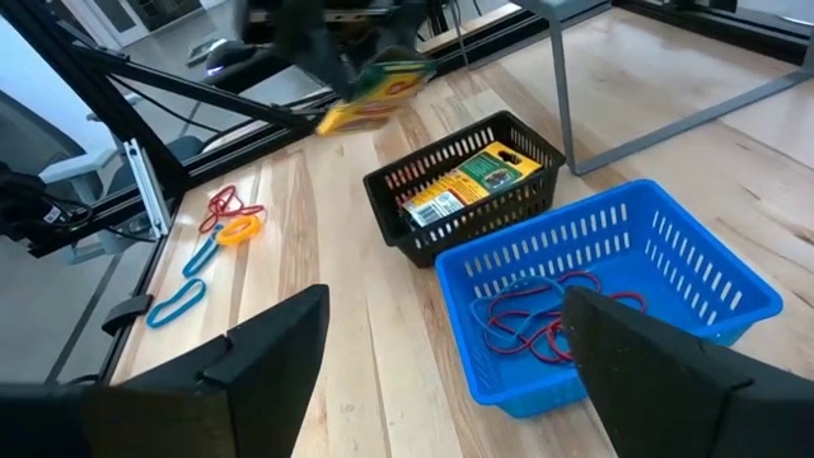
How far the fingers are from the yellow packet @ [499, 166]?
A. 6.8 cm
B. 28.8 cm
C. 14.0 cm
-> B.
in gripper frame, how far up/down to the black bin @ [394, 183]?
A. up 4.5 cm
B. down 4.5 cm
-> B.
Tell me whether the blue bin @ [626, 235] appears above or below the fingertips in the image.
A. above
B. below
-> A.
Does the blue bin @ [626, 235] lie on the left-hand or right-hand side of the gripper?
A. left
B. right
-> B.
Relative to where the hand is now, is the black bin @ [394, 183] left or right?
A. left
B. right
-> A.
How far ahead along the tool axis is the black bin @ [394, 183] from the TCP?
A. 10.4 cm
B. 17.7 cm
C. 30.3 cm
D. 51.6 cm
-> C.
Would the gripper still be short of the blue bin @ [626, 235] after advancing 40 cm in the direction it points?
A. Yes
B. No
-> B.
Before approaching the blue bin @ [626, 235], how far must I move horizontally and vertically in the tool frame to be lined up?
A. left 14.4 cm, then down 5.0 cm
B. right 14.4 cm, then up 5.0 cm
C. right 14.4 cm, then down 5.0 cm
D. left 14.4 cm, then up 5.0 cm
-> C.
